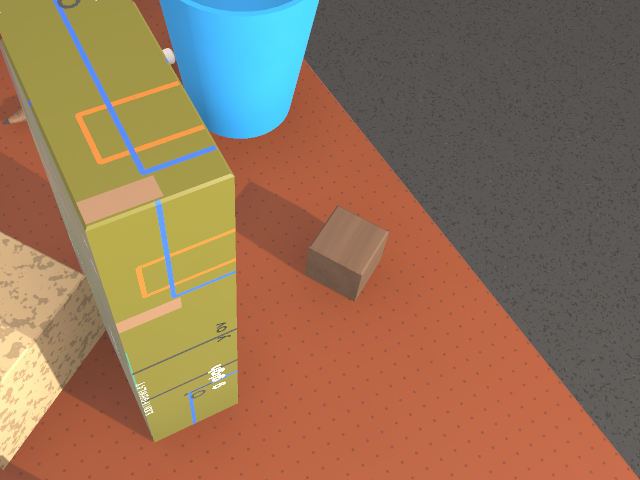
farther object (the cube at [345, 252] | the box at [134, 197]) ... The cube
camera depth of the spot at pixel [162, 41] ... 48.2 cm
the box at [134, 197] ↔ the cube at [345, 252] distance ... 18.7 cm
